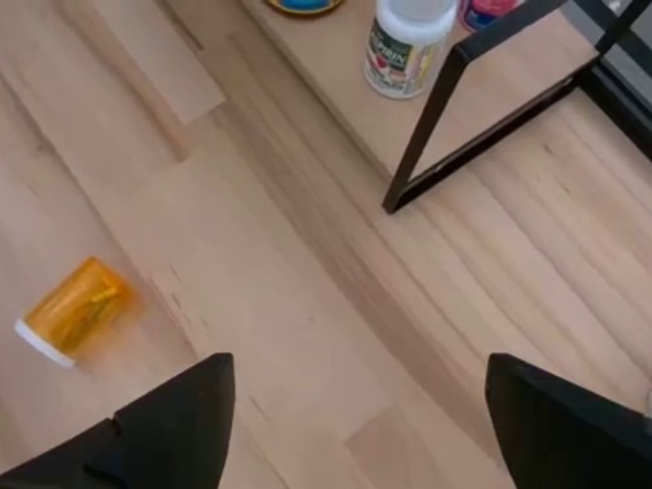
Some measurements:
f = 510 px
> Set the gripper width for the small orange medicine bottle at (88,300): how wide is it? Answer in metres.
0.038 metres
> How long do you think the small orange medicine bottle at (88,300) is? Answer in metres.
0.069 metres
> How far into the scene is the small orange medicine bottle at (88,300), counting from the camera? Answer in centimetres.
33.7 centimetres
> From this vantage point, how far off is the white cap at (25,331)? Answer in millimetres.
316 millimetres
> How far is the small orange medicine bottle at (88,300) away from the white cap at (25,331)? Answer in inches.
1.6 inches
